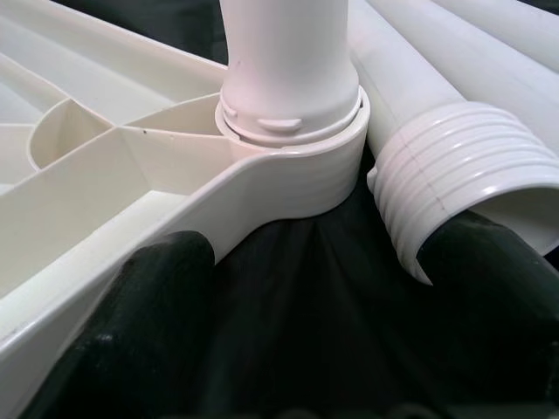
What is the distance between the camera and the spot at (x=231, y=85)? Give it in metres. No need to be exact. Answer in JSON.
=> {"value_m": 0.10}
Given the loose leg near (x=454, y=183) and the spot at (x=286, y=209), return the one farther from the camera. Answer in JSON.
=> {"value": "spot at (x=286, y=209)"}
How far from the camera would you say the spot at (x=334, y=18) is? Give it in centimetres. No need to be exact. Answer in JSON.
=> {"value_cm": 9}
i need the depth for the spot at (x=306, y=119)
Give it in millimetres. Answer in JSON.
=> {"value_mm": 100}
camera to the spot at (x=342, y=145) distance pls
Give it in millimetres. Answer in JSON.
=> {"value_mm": 105}
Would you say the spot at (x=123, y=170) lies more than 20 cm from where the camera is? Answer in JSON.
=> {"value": false}
